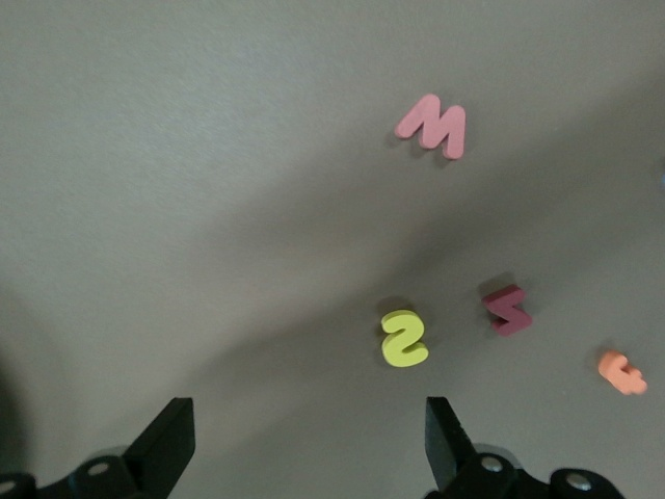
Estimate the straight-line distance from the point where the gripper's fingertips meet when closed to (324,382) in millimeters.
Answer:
67

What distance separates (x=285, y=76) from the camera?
192 mm

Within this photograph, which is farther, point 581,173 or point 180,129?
point 581,173

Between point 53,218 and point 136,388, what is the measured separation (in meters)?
0.10

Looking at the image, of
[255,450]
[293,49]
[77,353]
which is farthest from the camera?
[255,450]

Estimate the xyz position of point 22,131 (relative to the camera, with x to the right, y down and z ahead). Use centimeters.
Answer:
(-14.7, -5.8, 18.8)

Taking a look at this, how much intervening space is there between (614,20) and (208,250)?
23.5cm

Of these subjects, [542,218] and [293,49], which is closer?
[293,49]

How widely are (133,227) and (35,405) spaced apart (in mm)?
116

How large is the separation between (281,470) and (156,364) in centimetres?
9.8

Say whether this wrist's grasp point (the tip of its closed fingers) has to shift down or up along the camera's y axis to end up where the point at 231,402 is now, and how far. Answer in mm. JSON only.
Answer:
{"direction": "down", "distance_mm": 22}

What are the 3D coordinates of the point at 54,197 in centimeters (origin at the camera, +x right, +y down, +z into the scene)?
(-13.8, -2.8, 19.5)

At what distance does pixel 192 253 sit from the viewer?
20.7 centimetres

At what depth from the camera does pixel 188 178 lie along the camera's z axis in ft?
0.65

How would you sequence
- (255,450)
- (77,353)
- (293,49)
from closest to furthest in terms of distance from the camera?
(293,49) → (77,353) → (255,450)

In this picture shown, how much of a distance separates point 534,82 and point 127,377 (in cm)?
26.6

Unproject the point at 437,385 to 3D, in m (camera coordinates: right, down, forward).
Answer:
(0.060, 0.077, 0.237)

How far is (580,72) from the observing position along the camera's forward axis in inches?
8.02

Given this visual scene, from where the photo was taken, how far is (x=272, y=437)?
236 mm

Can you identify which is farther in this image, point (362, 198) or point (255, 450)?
point (255, 450)

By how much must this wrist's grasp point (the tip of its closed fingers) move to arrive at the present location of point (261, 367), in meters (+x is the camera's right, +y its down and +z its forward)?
(-0.031, 0.001, 0.061)

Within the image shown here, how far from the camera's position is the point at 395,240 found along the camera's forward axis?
8.47 inches

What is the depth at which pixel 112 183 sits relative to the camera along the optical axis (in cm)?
19.6

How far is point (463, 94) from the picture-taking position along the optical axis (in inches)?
7.92

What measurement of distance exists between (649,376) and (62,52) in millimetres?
368

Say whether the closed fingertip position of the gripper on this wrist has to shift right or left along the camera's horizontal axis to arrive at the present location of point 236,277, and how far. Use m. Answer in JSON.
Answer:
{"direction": "left", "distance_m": 0.042}

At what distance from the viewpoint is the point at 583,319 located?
23.6cm
